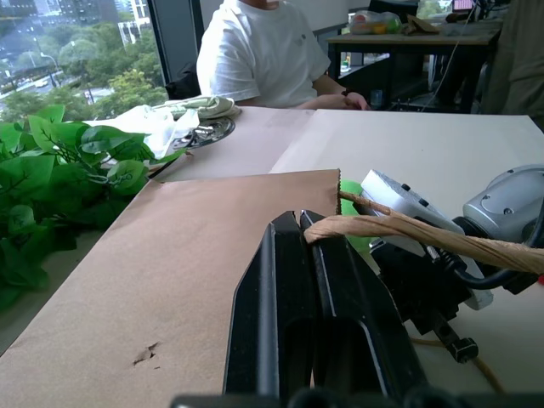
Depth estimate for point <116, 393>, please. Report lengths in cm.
11.8
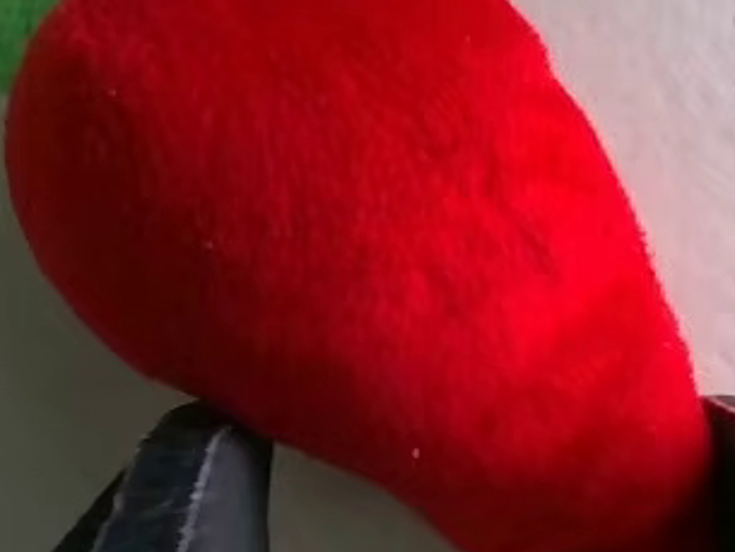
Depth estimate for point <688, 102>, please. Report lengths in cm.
10.6
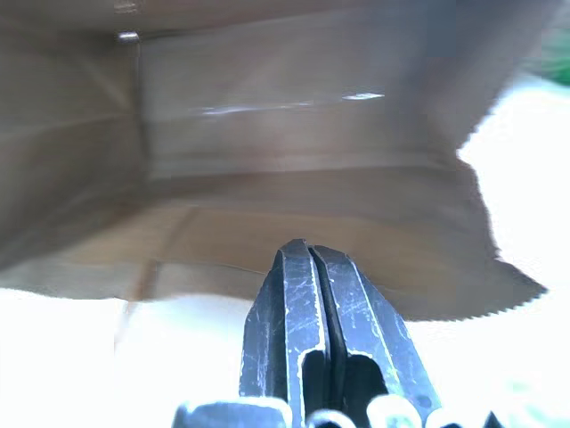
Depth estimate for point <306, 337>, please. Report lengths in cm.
6.0
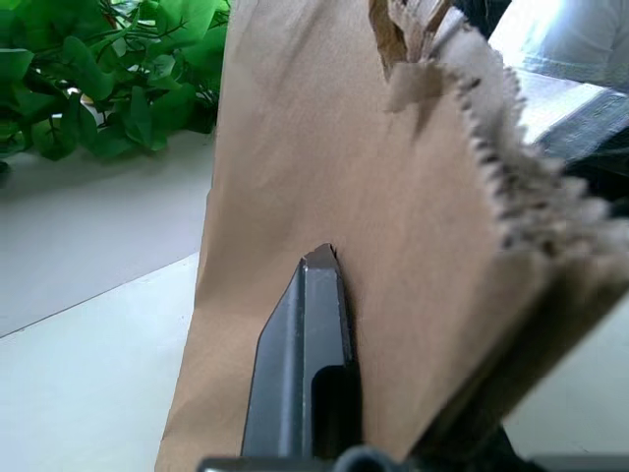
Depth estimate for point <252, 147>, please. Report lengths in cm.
14.2
